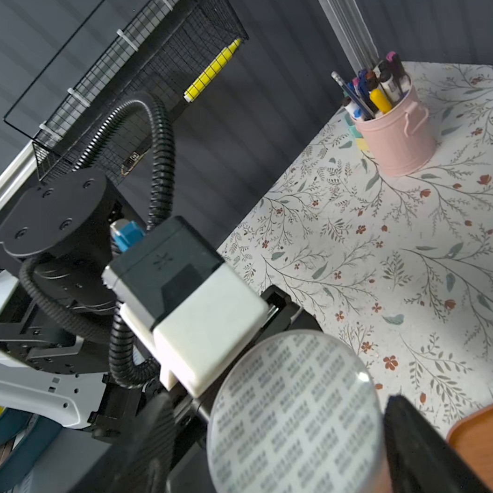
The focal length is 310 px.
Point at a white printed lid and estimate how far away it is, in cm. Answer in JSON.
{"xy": [294, 454], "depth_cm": 8.0}
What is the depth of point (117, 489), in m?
0.064
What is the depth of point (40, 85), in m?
0.518
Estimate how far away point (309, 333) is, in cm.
9.7
